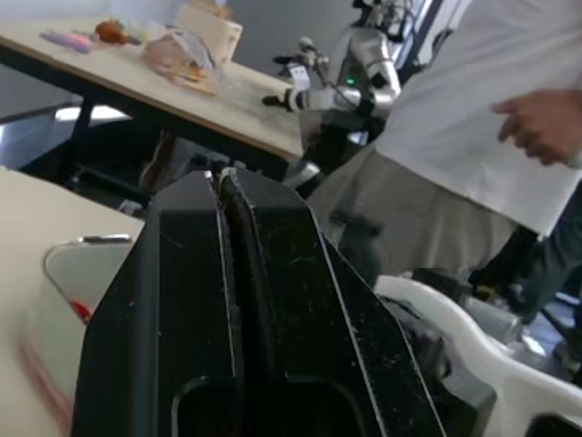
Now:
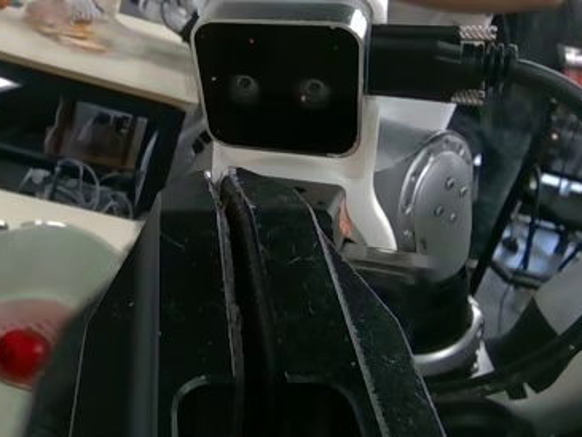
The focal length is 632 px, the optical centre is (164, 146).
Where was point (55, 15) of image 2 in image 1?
[172, 56]
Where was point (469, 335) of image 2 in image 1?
moved
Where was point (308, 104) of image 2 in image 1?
moved
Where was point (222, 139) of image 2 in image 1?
moved
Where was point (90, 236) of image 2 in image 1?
hidden
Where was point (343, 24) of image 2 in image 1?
moved
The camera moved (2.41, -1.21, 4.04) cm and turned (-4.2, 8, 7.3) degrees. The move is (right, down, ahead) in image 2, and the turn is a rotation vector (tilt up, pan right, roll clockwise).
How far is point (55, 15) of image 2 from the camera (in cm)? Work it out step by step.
Match in image 1: (172, 56)
Lens distortion: small
With the camera's turn undone = (172, 56) rotated by (4.2, -8, -7.3) degrees = (68, 13)
Shift in x = 68 - 55 = 13 px
Pixels from centre = 68 - 164 = -96 px
Depth = (focal length * move right - pixels from centre * move ahead) / shift = (632 * 2.41 - (-96) * 4.04) / 13 = (1523.12 - (-387.84)) / 13 = 1910.96 / 13 = 147.0 cm
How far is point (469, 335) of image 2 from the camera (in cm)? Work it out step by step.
Match in image 1: it moved, so can't triangulate
Estimated depth: about 24.1 cm
